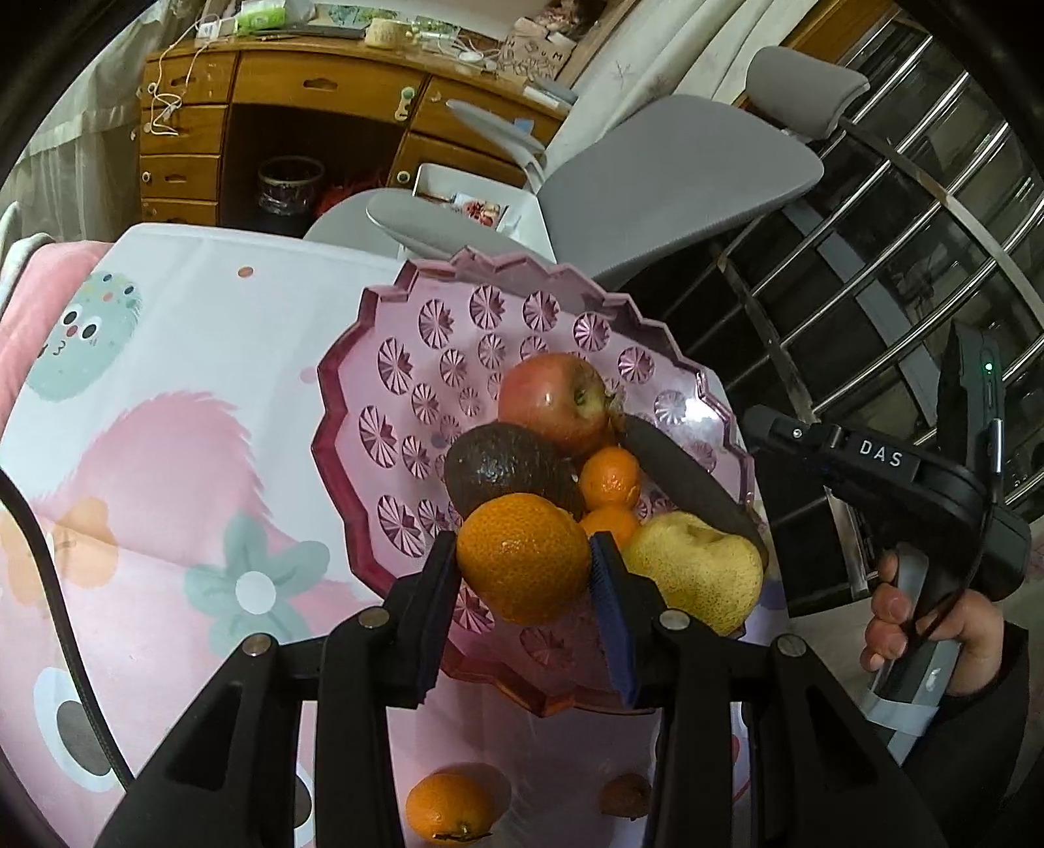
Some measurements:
| the orange at pixel 523,554 width estimate | 0.04 m. |
| range the yellow pear at pixel 705,572 to the orange at pixel 523,554 | 0.10 m. |
| nearer item, the avocado vs the orange at pixel 523,554 | The orange. |
